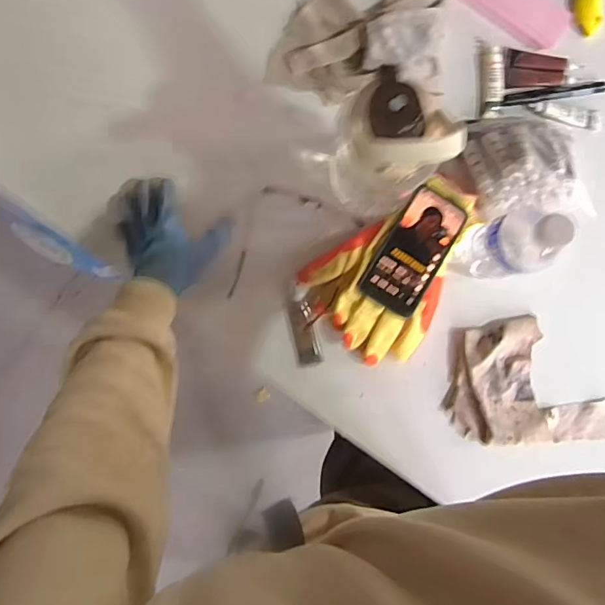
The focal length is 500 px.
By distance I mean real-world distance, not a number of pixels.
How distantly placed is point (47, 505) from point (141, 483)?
0.221 feet

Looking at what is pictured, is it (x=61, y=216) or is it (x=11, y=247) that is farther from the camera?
(x=11, y=247)

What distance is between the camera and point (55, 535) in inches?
14.64

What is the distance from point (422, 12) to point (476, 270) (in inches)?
12.93

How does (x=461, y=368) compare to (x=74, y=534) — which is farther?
(x=461, y=368)

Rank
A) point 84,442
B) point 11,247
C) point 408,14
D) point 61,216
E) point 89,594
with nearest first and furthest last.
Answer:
point 89,594
point 84,442
point 408,14
point 61,216
point 11,247

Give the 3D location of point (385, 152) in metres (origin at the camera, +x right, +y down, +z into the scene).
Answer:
(0.073, -0.128, 0.413)

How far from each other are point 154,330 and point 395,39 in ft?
1.473

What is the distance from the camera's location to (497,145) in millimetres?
580

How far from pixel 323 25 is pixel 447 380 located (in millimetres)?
493

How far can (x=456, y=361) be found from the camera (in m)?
0.641

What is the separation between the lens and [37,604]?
13.67 inches

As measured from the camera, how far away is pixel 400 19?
591 mm

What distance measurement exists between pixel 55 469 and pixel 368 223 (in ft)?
1.321

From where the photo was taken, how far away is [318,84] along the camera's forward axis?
633 millimetres

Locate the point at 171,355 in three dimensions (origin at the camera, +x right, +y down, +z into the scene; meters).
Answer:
(-0.124, 0.050, 0.518)

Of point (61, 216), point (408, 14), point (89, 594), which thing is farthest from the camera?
point (61, 216)

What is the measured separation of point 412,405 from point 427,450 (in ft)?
0.198

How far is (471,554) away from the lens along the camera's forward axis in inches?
10.24

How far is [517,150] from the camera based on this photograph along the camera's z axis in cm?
56.3

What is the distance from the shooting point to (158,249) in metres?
0.556

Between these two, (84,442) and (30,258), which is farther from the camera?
(30,258)

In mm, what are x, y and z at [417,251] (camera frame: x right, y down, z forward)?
(147, -65, 614)
